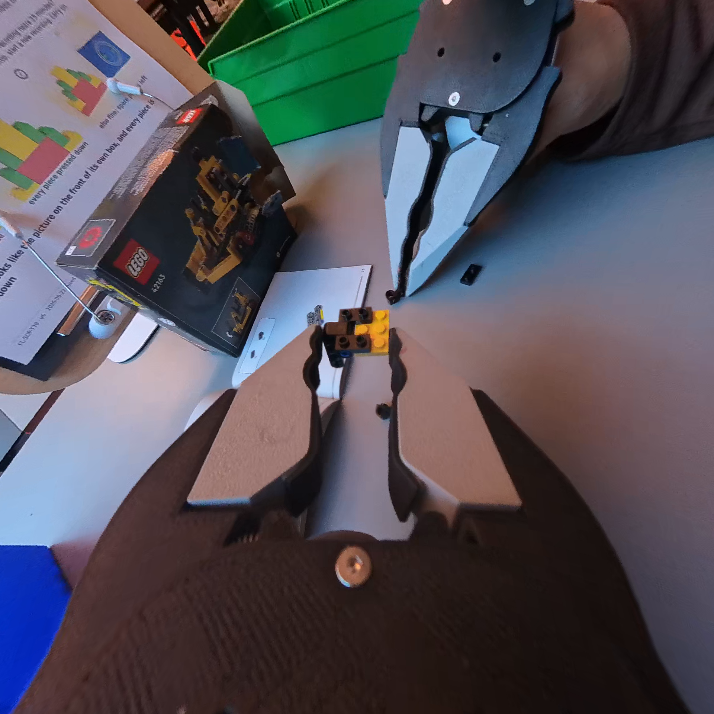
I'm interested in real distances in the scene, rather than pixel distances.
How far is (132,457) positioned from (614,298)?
0.377 m

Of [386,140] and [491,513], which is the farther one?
[386,140]

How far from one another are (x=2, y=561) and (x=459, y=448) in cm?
32.9

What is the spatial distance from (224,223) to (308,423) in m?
0.212

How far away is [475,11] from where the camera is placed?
0.466 feet

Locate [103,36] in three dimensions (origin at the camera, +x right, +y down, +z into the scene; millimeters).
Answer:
(-213, -269, 252)

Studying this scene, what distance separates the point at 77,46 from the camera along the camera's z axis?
241 millimetres

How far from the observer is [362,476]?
185 millimetres

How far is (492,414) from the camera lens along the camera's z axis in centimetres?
8.4

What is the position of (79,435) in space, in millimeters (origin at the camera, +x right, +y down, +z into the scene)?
(-276, 78, 297)

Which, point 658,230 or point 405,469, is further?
point 658,230

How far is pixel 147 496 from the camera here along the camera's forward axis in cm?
6.4

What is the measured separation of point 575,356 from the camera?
172 mm

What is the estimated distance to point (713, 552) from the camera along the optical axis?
0.123 meters

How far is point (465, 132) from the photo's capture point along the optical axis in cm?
17.6

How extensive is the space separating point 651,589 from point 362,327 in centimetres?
16.3

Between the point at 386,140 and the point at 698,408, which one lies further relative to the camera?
the point at 386,140
